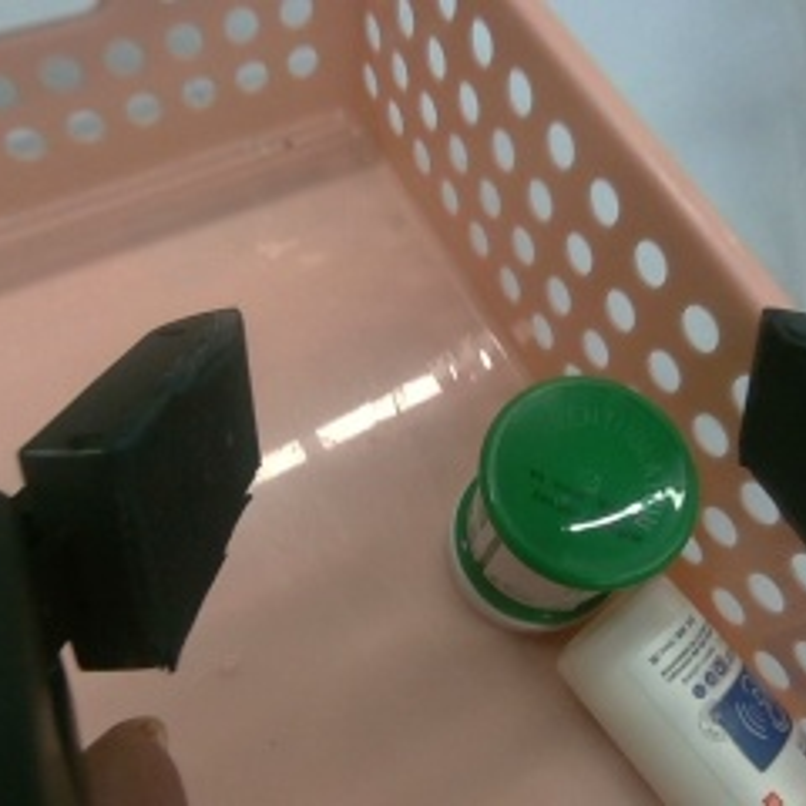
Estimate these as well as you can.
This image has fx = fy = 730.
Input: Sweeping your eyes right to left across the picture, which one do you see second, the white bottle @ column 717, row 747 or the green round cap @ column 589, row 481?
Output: The green round cap
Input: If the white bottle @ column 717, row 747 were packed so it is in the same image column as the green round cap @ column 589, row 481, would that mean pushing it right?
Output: No
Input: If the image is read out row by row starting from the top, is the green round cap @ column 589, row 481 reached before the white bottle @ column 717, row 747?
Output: Yes
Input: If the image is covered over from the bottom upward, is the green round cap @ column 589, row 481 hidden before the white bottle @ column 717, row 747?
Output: No
